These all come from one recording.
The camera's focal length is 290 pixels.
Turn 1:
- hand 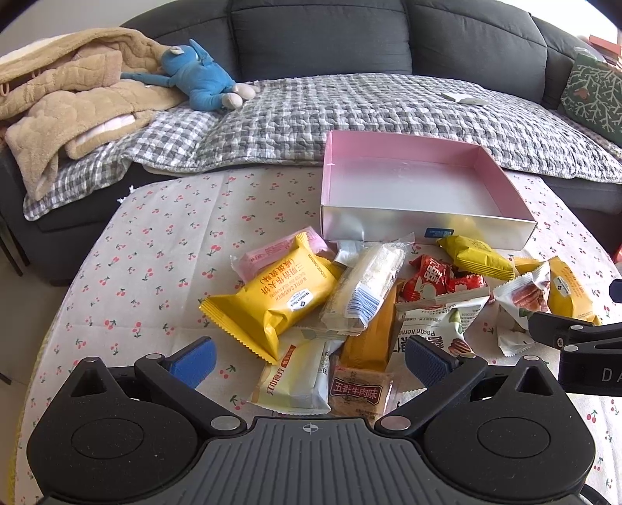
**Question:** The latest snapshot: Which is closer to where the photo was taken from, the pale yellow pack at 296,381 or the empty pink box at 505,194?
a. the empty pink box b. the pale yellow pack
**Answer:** b.

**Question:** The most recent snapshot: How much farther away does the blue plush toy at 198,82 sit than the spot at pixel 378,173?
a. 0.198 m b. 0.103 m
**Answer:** a.

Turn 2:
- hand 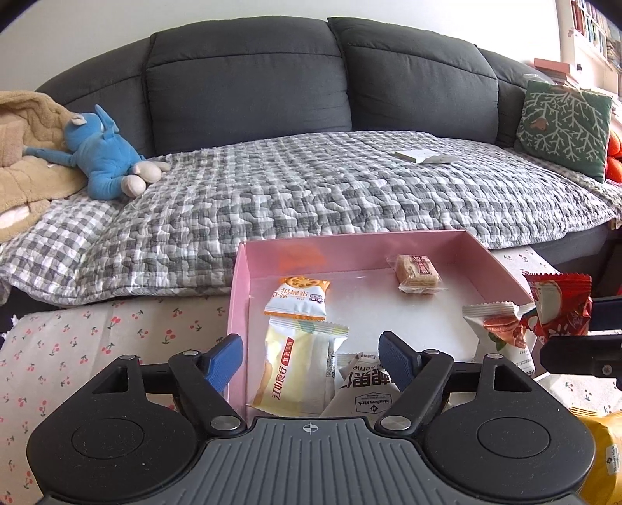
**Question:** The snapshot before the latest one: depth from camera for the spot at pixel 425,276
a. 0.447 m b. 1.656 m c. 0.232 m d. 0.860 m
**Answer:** c.

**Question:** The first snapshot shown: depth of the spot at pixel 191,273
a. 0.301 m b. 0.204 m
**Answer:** a.

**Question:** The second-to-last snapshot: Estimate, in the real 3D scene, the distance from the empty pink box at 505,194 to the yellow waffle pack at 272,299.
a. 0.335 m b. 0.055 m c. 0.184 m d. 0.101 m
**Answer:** a.

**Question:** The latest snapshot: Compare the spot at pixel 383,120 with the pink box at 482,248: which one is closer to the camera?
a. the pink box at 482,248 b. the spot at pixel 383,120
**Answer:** a.

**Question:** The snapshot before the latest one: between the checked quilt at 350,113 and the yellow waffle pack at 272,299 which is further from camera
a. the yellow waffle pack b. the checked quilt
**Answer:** b.

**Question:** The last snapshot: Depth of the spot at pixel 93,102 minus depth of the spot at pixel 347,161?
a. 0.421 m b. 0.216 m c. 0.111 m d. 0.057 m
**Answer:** c.

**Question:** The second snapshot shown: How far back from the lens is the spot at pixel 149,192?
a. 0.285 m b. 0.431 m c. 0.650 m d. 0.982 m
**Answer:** b.

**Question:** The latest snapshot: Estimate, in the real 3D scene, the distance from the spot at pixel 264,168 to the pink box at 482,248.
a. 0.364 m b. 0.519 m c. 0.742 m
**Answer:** a.

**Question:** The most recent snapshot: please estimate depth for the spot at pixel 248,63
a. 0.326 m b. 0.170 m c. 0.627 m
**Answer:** c.

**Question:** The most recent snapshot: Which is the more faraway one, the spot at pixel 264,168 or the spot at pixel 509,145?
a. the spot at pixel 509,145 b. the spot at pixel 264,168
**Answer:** a.

